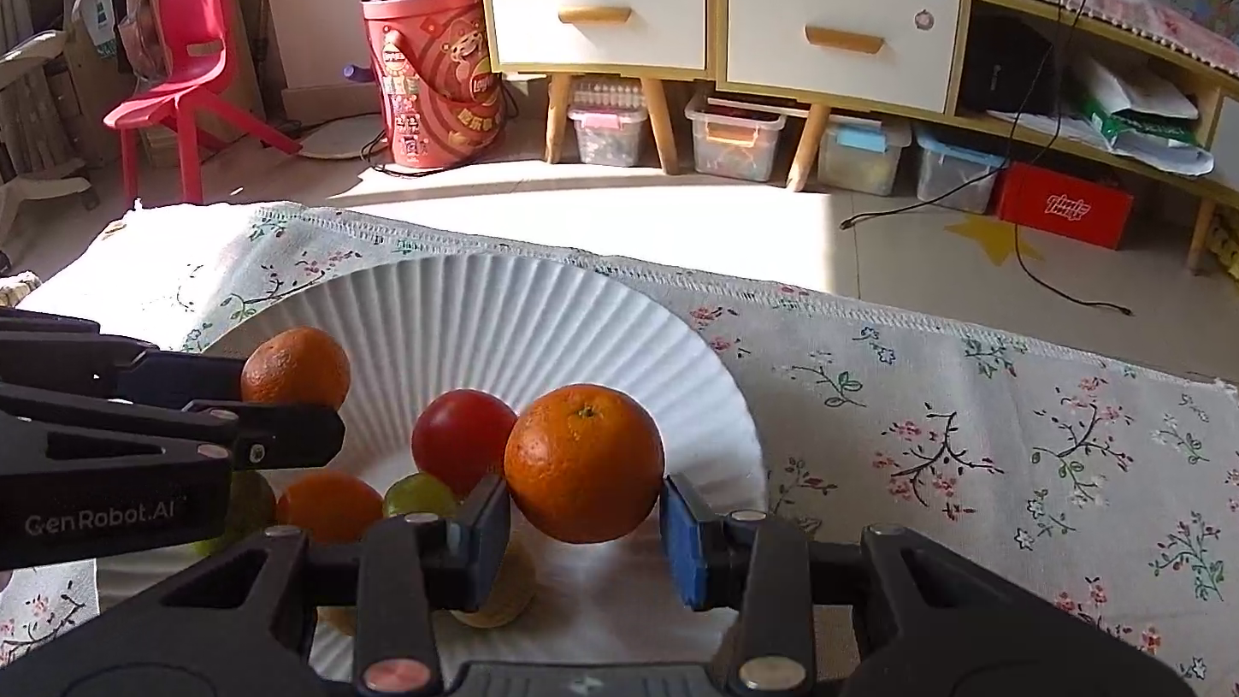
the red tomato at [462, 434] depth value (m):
0.194
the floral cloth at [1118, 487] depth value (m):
0.194
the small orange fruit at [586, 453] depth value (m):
0.129
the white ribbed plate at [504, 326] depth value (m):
0.243
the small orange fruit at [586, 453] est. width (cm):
3.5
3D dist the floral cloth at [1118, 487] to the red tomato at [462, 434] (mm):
268
